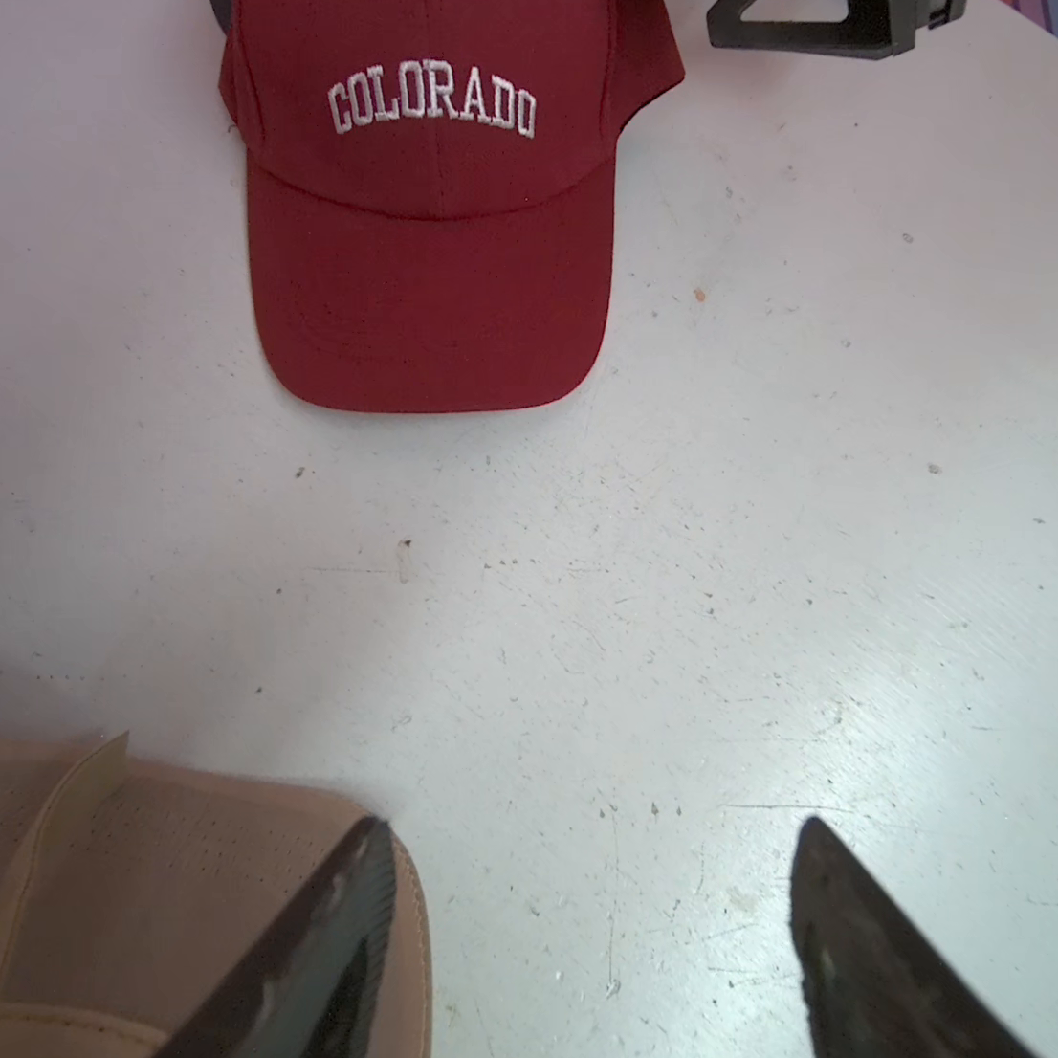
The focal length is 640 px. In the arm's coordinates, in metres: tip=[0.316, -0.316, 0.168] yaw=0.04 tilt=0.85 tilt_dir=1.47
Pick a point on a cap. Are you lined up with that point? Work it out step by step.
Cap: at (444, 63)
Going straight down, the gripper lands at: (524, 794)
Error right in the picture ≈ -0.040 m
Error up in the picture ≈ 0.231 m
Picture right, in the arm's axes = (cos(yaw), sin(yaw)) = (cos(0.04), sin(0.04)) = (0.999, 0.040)
Picture up, in the arm's axes = (-sin(yaw), cos(yaw)) = (-0.040, 0.999)
Move = error right · picture right + error up · picture up = -0.040 · (0.999, 0.040) + 0.231 · (-0.040, 0.999) = (-0.049, 0.229) m
New position = tip + move = (0.316, -0.316) + (-0.049, 0.229) = (0.267, -0.087) m
Distance to move = √((-0.049)² + 0.229²) = 0.234 m
Lined up (within 0.02 m)? 0.234 ≥ 0.02, so no
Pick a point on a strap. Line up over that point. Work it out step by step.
Strap: at (36, 845)
Going straight down, the gripper lands at: (524, 794)
Error right in the picture ≈ -0.131 m
Error up in the picture ≈ -0.008 m
Picture right, in the arm's axes = (cos(yaw), sin(yaw)) = (cos(0.04), sin(0.04)) = (0.999, 0.040)
Picture up, in the arm's axes = (-sin(yaw), cos(yaw)) = (-0.040, 0.999)
Move = error right · picture right + error up · picture up = -0.131 · (0.999, 0.040) + (-0.008) · (-0.040, 0.999) = (-0.131, -0.013) m
New position = tip + move = (0.316, -0.316) + (-0.131, -0.013) = (0.185, -0.329) m
Distance to move = √((-0.131)² + (-0.013)²) = 0.132 m
Already lined up (within 0.02 m)? 0.132 ≥ 0.02, so no
